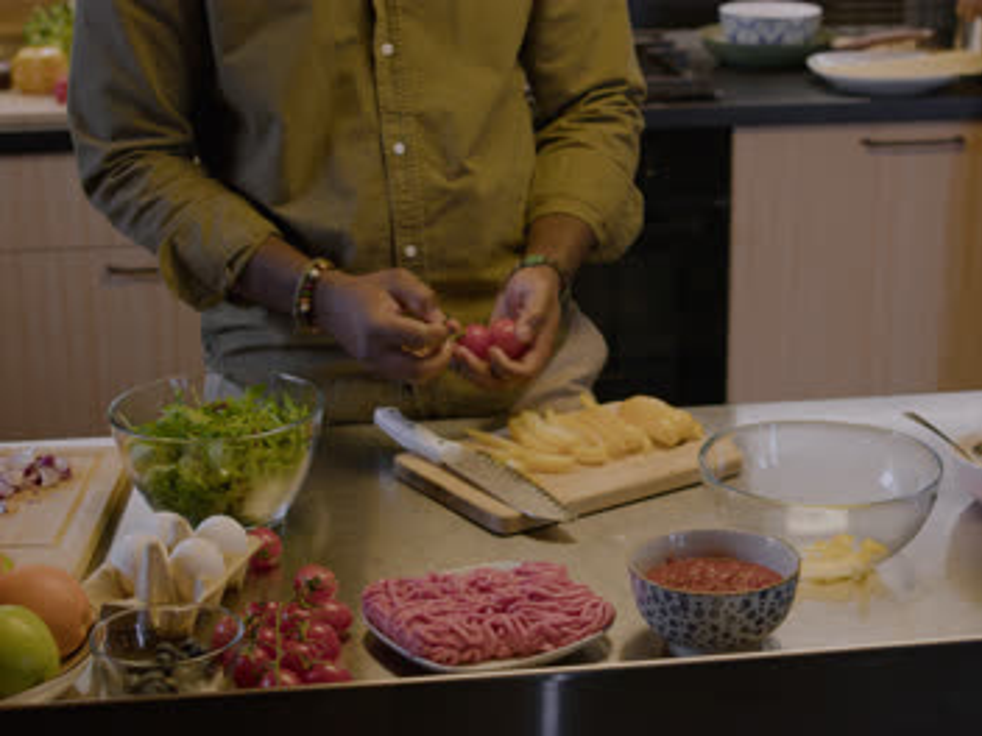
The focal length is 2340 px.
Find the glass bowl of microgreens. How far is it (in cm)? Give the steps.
Pixel: (218, 444)
Edge pixels: (115, 441), (313, 447)
Size in the image = √((313 − 115)² + (447 − 441)²) = 198 px
Real size ≈ 17.7 cm
Distance = focal length × real size / size in the image = 2340 × 17.7 / 198 = 209.2 cm
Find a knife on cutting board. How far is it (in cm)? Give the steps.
Pixel: (475, 466)
Edge pixels: (375, 414), (573, 519)
Size in the image = √((573 − 375)² + (519 − 414)²) = 224 px
Real size ≈ 21.2 cm
Distance = focal length × real size / size in the image = 2340 × 21.2 / 224 = 221.5 cm
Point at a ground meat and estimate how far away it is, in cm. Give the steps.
Pixel: (486, 611)
Edge pixels: (364, 614), (615, 609)
Size in the image = √((615 − 364)² + (614 − 609)²) = 251 px
Real size ≈ 20.5 cm
Distance = focal length × real size / size in the image = 2340 × 20.5 / 251 = 191.1 cm
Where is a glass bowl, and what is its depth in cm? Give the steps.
Pixel: (821, 480)
Edge pixels: (701, 469), (935, 492)
Size in the image = √((935 − 701)² + (492 − 469)²) = 235 px
Real size ≈ 21.7 cm
Distance = focal length × real size / size in the image = 2340 × 21.7 / 235 = 216.1 cm
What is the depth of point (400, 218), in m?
2.491
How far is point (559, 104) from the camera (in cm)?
263.8
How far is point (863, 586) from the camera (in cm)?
203.1
